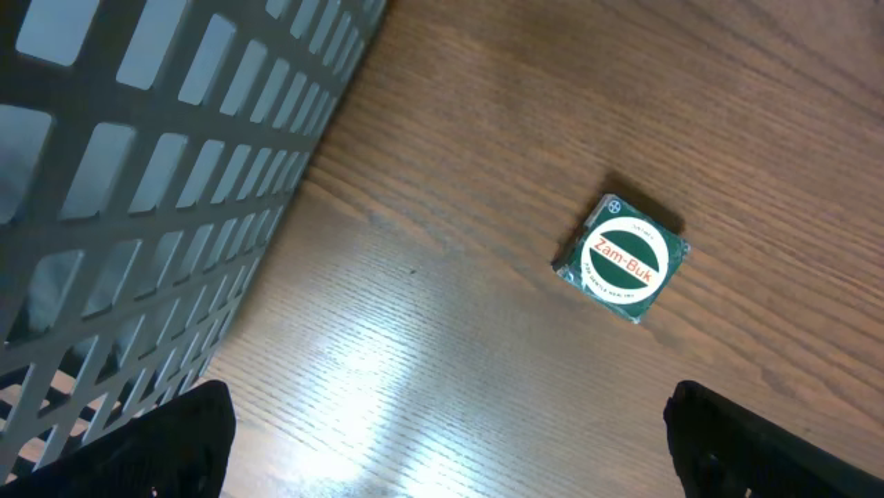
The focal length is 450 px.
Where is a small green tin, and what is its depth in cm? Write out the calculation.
Position in the image: (625, 255)
Endpoints: (583, 231), (662, 287)
Apparent size = sqrt((662 - 583)^2 + (287 - 231)^2) = 97 px
Actual size: about 6.2 cm
Depth = focal length * actual size / apparent size = 450 * 6.2 / 97 = 28.8 cm
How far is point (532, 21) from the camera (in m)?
0.300
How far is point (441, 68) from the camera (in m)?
0.307
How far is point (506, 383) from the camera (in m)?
0.328
